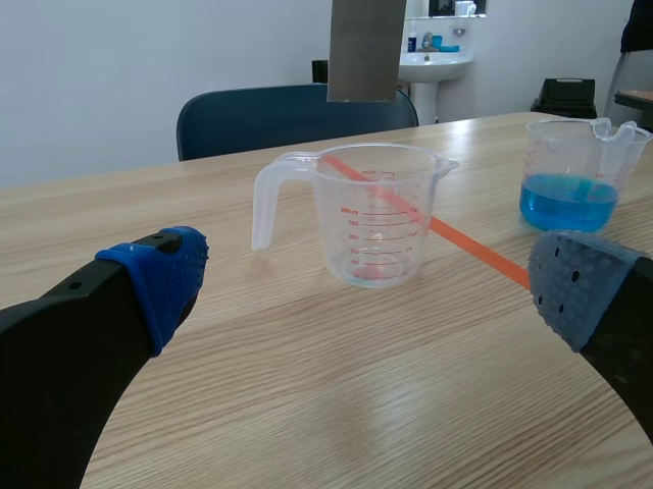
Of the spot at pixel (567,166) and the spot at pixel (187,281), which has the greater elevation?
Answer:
the spot at pixel (187,281)
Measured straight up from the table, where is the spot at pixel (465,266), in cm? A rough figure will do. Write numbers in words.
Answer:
zero centimetres
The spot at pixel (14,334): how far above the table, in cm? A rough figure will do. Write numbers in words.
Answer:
thirteen centimetres
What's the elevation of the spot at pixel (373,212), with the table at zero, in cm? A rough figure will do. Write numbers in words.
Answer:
seven centimetres
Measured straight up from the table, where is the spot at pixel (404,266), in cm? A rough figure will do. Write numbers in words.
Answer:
two centimetres
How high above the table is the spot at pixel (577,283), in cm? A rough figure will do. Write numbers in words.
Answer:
twelve centimetres
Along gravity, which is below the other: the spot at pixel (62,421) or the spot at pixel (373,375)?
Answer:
the spot at pixel (373,375)
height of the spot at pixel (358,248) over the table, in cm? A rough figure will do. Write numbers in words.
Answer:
four centimetres
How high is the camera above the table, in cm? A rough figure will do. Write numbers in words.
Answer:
seventeen centimetres
